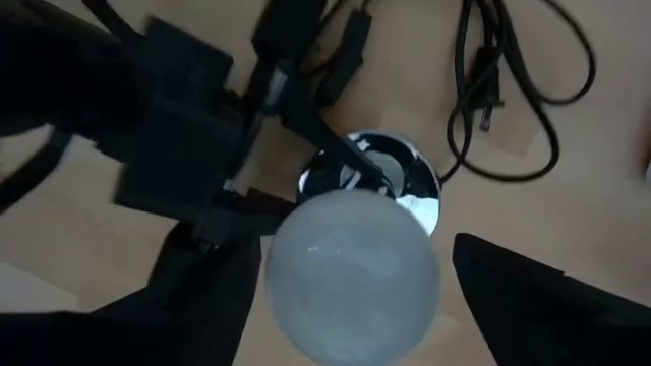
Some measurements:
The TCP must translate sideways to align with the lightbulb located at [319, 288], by 0.5 inches left.
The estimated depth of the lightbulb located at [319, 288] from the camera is 3.7 inches.
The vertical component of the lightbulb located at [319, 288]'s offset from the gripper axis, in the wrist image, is 0.2 inches down.
